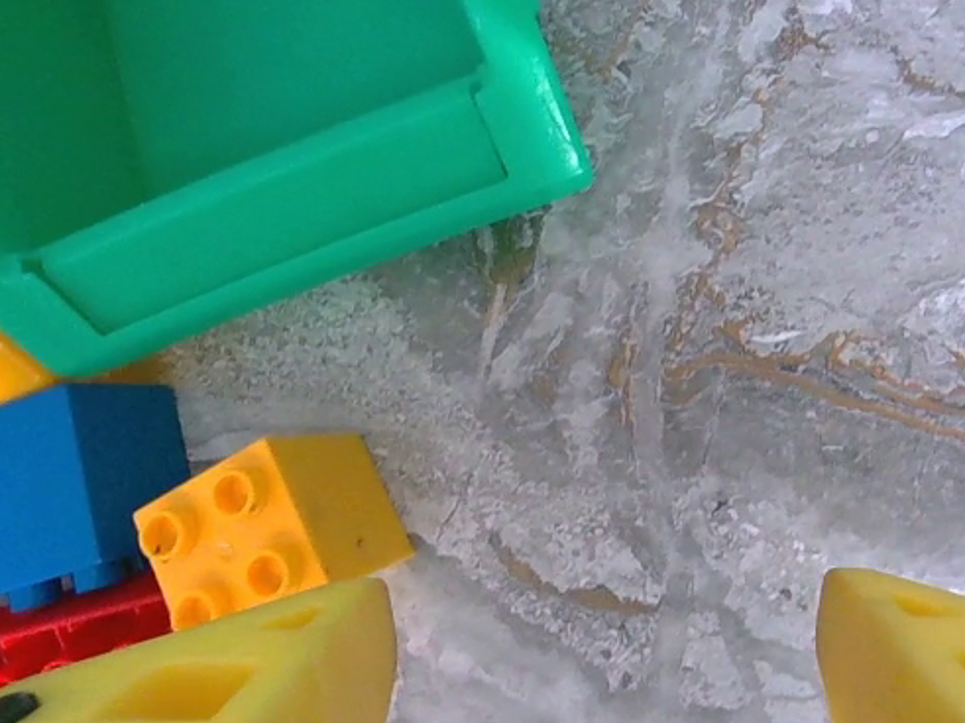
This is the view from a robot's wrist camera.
Horizontal centring requires the green container at (248,105) to move toward the right.
In this image, the farther of the blue lego at (65,458) and the yellow lego at (287,517) from the gripper's fingertips is the blue lego.
Sliding the yellow lego at (287,517) over to the red lego at (12,645) would move it in the image in this vertical direction: down.
Which way the red lego at (12,645) moves to reach the green container at (248,105), left or right in the image: right.
